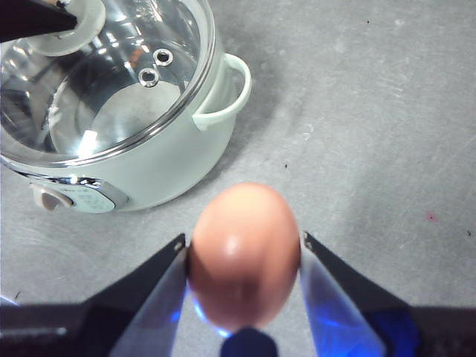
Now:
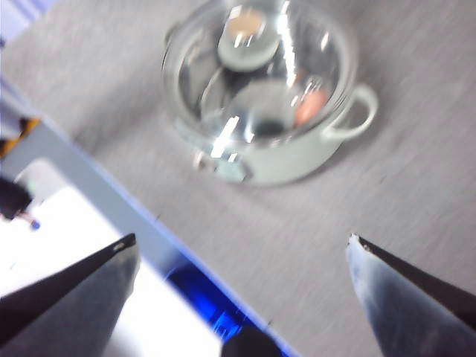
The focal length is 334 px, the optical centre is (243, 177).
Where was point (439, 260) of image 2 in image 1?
[371, 240]
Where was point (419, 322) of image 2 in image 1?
on the gripper
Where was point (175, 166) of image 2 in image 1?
[31, 217]
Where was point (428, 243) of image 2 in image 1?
[353, 224]
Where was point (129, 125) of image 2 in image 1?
out of view
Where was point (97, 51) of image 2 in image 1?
out of view
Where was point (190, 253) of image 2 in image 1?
hidden
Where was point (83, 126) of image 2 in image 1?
out of view
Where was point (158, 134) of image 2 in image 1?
[2, 180]
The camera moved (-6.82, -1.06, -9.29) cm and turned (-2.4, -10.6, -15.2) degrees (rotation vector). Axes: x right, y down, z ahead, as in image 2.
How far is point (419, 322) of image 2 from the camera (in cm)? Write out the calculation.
In image 1: it moves with the camera, so can't triangulate
Estimated depth ≈ 8.8 cm
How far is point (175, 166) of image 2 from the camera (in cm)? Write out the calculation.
In image 1: (31, 217)
Lens distortion: small
With the camera's turn undone = (31, 217) rotated by (2.4, 10.6, 15.2) degrees = (108, 156)
Parallax in x = 108 - 175 = -67 px
Pixels from centre = 108 - 243 = -135 px
Depth = (focal length × move right - pixels from centre × move ahead) / parallax = (334 × (-6.82) - (-135) × (-9.29)) / (-67) = (-2277.88 - 1254.15) / (-67) = -3532.03 / (-67) = 52.7 cm
